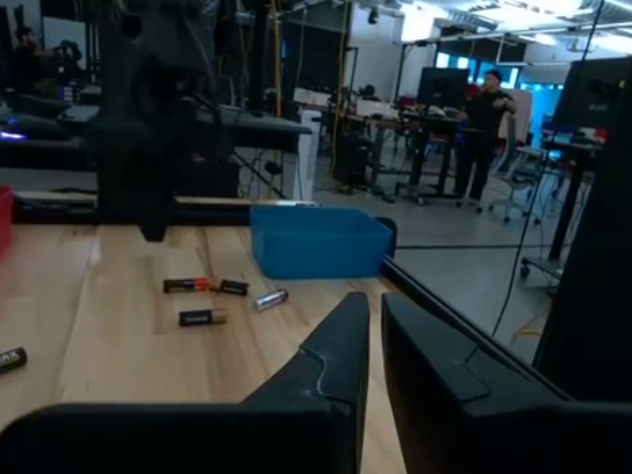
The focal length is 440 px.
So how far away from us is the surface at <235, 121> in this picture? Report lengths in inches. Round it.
about 42 in
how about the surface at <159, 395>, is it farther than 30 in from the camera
no
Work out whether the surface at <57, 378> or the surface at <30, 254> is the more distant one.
the surface at <30, 254>
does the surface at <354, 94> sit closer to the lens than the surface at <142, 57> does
no
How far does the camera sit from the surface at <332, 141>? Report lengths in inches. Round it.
about 205 in
